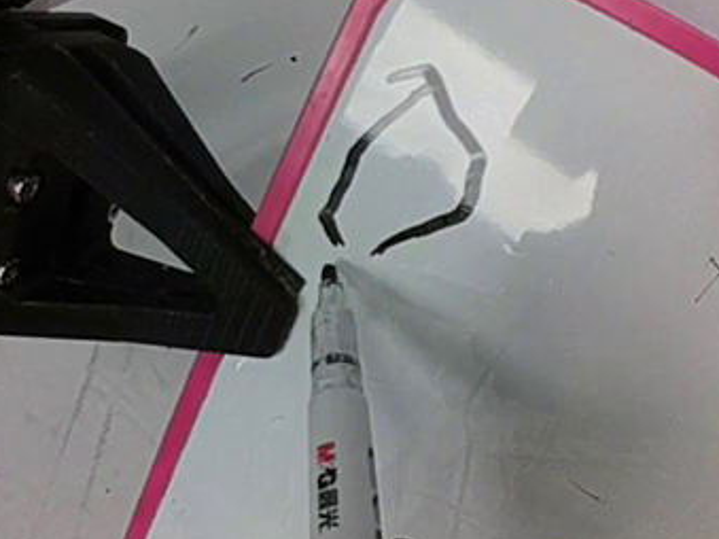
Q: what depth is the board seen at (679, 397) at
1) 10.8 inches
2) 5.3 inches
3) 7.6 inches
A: 2
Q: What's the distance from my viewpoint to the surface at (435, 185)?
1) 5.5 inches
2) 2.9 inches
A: 1
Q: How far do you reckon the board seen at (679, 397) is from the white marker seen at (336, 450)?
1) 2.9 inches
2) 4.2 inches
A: 1
